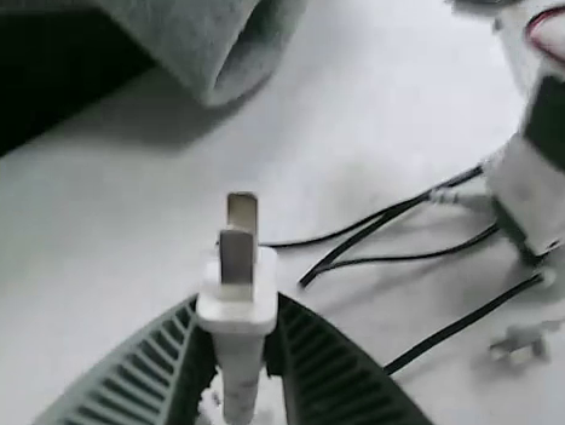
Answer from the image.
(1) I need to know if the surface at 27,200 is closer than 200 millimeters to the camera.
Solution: No
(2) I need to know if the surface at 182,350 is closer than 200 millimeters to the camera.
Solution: Yes
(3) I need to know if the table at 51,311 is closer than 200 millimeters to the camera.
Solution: No
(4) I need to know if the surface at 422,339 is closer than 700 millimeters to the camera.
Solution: Yes
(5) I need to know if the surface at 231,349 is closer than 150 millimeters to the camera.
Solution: Yes
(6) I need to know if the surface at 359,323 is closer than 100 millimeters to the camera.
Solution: No
